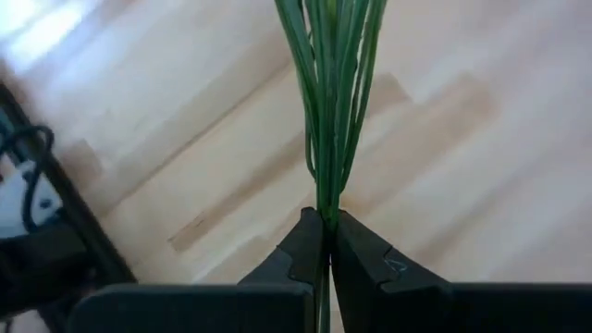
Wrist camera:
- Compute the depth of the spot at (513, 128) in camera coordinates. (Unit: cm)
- around 22.8 centimetres
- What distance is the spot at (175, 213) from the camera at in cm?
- around 26.0 centimetres
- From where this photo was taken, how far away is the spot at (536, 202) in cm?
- around 22.3 centimetres
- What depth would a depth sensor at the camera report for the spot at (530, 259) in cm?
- around 22.2 centimetres
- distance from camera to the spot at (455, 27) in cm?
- around 23.7 centimetres
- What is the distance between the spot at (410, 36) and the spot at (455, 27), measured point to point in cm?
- around 3.6 centimetres
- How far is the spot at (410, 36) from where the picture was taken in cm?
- around 24.1 centimetres
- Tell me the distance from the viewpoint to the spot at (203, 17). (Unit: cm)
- around 26.5 centimetres
